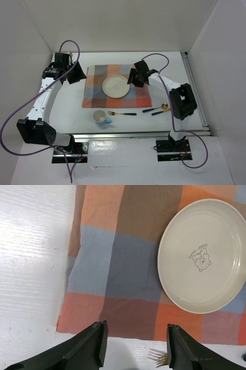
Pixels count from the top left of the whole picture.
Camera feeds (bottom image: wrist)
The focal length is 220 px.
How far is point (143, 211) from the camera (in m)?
0.339
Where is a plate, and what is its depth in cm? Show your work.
Position in the image: (205, 256)
Opposite edges: (205, 199), (205, 313)
Apparent size = 313 - 199 = 114 px
Real size ~ 19.9 cm
Depth = focal length * real size / apparent size = 220 * 19.9 / 114 = 38.4 cm
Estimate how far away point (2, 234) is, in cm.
28.9
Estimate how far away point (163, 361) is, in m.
0.432
